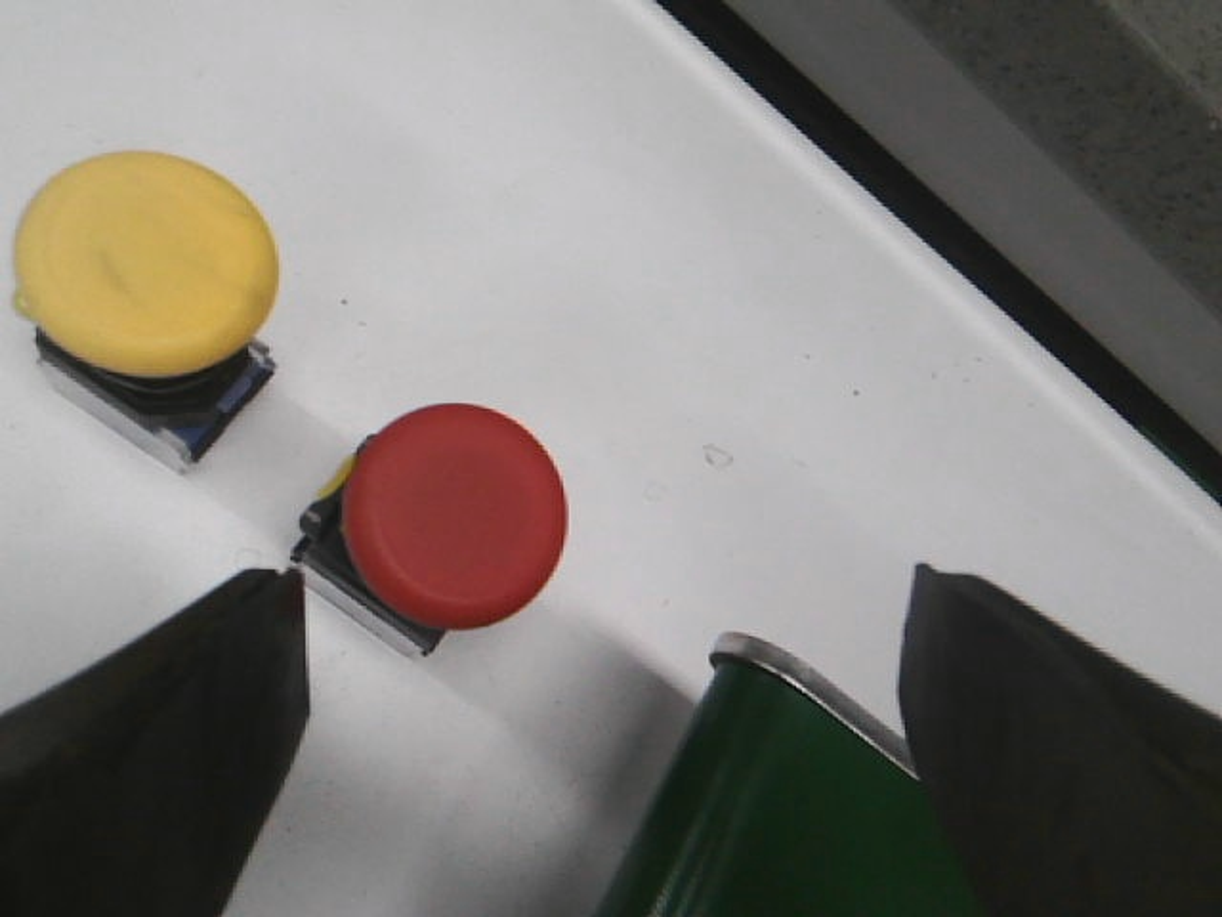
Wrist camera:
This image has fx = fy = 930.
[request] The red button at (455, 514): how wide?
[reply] approx. 3.9cm
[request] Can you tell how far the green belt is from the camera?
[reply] approx. 17.4cm
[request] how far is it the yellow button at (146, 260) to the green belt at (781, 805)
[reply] approx. 14.5cm
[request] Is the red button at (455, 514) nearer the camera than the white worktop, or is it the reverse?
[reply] the red button
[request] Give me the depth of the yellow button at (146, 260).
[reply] approx. 15.1cm
